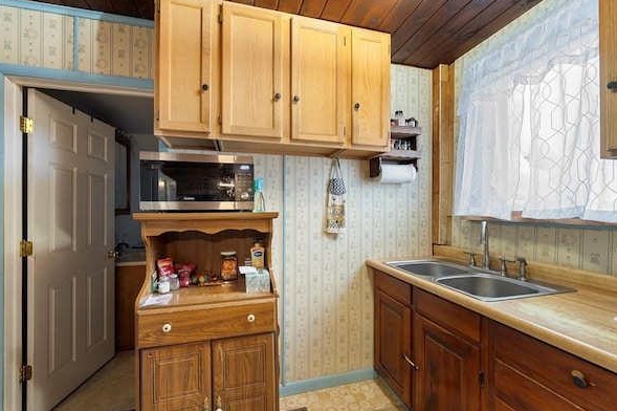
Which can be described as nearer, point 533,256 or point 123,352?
point 533,256

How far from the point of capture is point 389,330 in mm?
1901

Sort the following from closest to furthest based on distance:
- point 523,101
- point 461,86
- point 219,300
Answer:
point 219,300, point 523,101, point 461,86

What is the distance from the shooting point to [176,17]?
4.48 ft

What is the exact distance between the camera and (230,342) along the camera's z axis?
134 centimetres

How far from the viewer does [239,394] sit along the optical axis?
1.34m

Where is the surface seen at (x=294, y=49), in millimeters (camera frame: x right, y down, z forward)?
(-78, -867, 1530)

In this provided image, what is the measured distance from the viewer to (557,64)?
1437 millimetres

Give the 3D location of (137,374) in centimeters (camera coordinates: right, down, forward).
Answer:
(-78, 77, 122)

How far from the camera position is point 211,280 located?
1.62m

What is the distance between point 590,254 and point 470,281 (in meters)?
0.56

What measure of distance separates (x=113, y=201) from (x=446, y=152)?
2.79m

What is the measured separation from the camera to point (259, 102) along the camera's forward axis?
1.48 meters

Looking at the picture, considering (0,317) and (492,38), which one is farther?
(492,38)

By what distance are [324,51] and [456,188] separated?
1376 millimetres

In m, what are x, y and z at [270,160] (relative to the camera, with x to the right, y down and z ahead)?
(-0.26, -0.31, 1.89)

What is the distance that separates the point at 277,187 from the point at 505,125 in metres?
1.51

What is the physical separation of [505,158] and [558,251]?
0.60 metres

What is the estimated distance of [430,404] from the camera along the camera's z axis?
1.48m

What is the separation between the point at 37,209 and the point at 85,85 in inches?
31.1

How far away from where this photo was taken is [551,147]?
1.49 meters

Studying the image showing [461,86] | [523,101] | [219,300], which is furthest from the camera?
[461,86]

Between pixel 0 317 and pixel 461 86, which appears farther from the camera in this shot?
pixel 461 86
